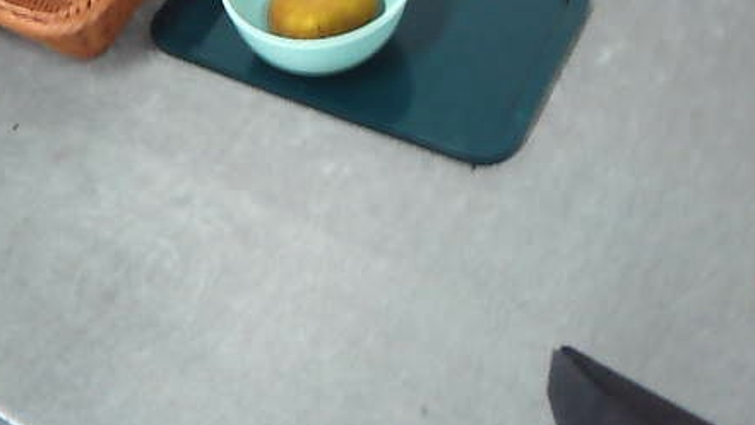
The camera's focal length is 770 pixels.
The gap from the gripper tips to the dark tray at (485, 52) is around 16.4in.
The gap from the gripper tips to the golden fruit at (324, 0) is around 15.0in.
